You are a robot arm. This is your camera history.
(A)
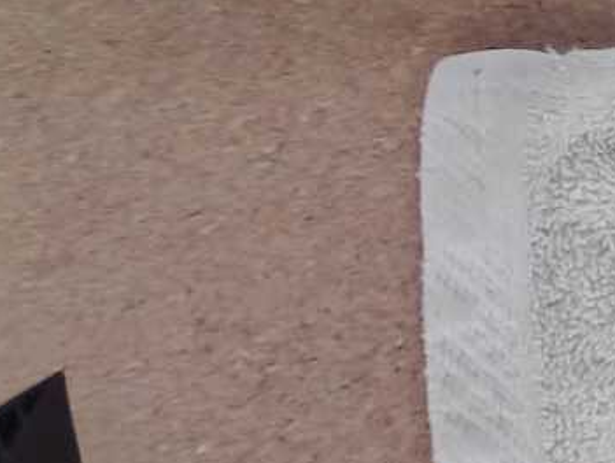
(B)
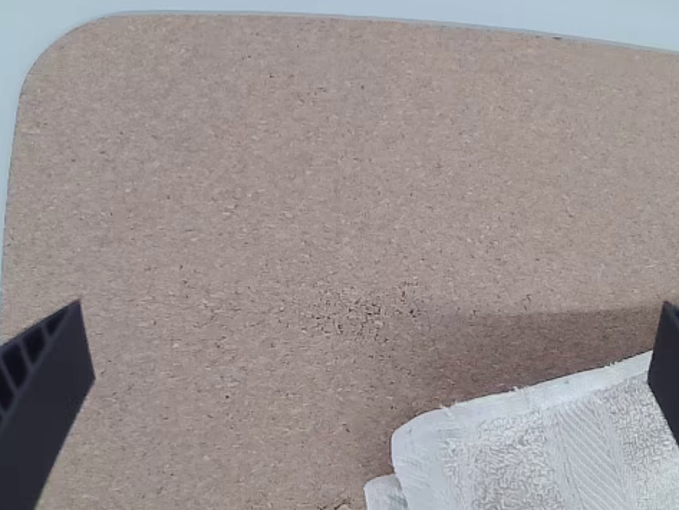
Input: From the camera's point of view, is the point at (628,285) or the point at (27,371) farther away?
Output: the point at (628,285)
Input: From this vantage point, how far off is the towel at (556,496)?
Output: 0.268 metres
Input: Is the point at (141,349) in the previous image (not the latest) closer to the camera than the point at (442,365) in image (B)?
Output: yes
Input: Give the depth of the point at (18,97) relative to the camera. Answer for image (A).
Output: 0.177 metres
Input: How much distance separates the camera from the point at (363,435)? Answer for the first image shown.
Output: 0.160 metres
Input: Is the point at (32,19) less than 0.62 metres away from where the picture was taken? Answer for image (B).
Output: yes
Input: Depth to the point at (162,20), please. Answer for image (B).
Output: 0.289 metres
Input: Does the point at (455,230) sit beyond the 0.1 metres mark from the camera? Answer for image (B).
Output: yes
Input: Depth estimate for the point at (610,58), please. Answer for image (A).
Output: 0.162 metres
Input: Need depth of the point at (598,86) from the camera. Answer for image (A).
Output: 0.161 metres
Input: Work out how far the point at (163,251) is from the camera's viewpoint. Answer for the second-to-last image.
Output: 0.169 metres
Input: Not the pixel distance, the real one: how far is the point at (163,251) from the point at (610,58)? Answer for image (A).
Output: 0.086 metres
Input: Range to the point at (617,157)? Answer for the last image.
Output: 0.306 metres
